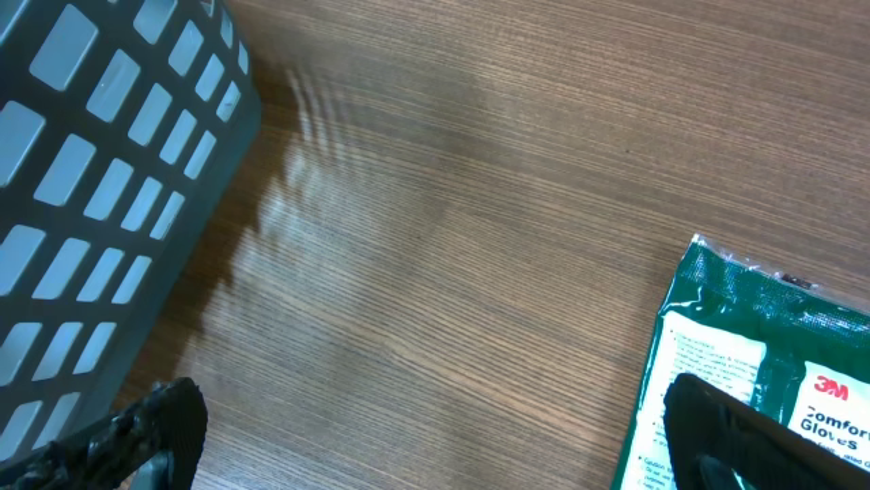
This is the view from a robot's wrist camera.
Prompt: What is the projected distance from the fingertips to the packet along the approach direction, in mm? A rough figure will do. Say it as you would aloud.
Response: One hundred twenty millimetres

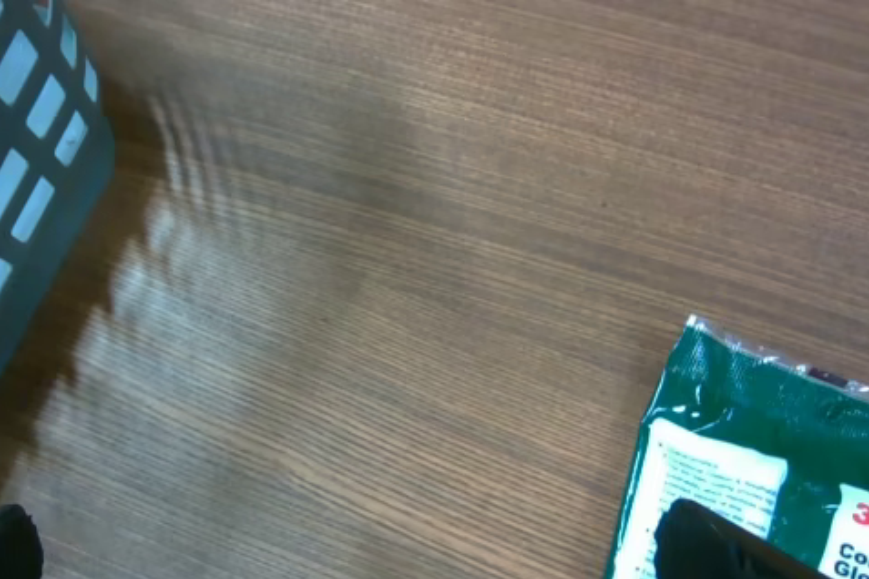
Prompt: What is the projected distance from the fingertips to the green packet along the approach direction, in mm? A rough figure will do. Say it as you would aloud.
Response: One hundred twenty-one millimetres

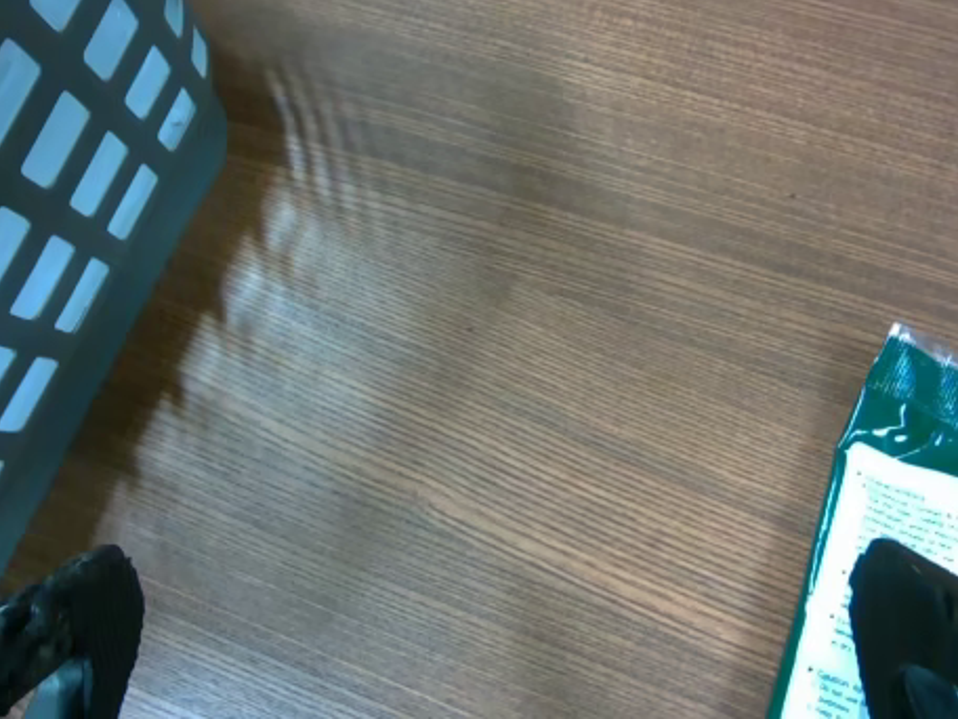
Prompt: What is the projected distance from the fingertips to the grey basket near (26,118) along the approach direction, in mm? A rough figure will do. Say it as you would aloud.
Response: One hundred eighteen millimetres

